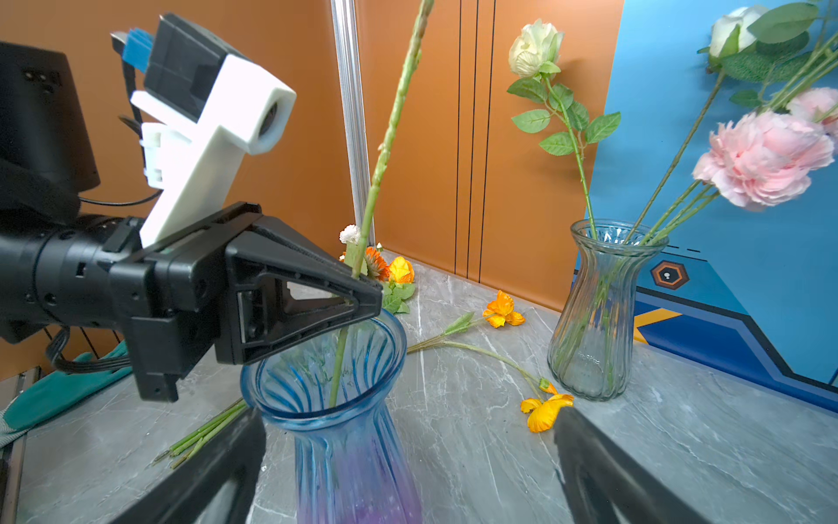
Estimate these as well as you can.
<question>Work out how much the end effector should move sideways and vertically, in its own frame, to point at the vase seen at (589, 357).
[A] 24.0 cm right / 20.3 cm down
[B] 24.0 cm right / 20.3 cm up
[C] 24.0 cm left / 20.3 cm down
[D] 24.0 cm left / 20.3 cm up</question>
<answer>A</answer>
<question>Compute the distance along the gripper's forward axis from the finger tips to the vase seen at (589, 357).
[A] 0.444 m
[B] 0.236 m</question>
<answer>B</answer>
